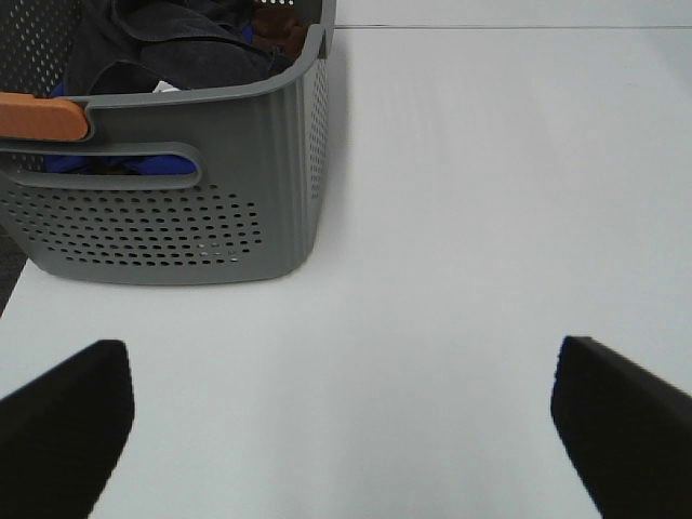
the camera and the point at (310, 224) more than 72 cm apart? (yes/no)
No.
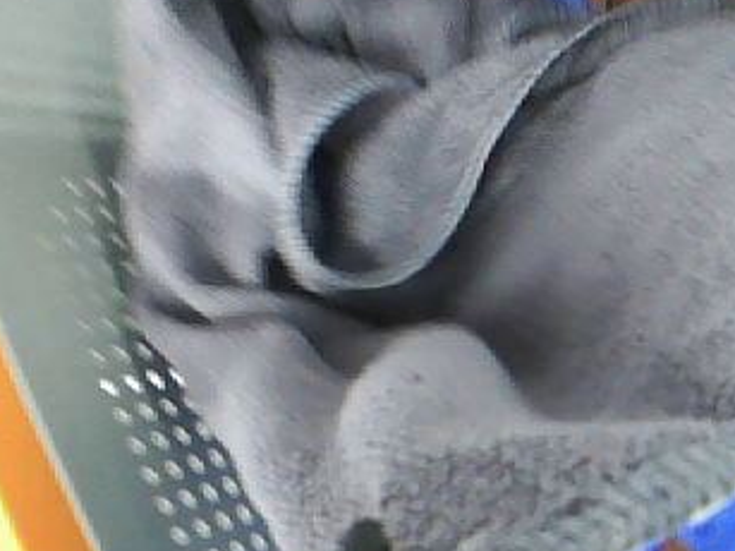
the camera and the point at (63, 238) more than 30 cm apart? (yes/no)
Yes.
